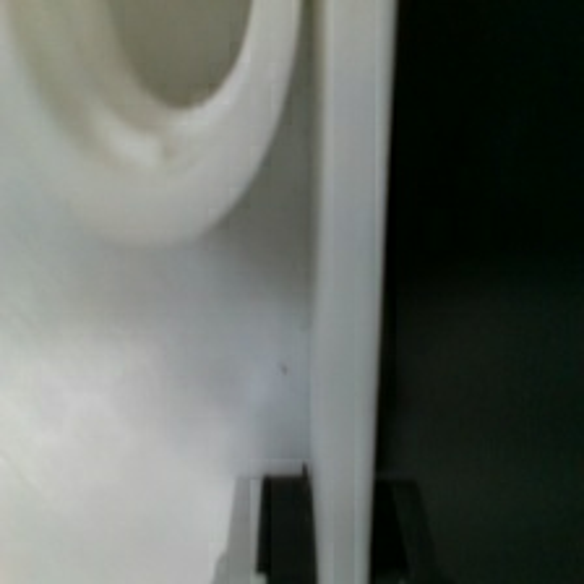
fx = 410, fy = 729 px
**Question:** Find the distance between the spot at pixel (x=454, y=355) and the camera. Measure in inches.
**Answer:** The depth is 3.5 inches.

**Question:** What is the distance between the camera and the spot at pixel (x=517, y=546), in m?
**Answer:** Roughly 0.100 meters.

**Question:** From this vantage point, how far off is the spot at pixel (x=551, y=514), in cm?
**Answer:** Somewhere near 9.8 centimeters.

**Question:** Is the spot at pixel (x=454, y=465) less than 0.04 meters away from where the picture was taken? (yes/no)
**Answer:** no

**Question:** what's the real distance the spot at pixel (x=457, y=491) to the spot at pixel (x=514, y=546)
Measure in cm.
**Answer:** Just about 1.8 centimeters.

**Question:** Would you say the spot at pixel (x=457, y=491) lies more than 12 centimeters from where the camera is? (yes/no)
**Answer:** no

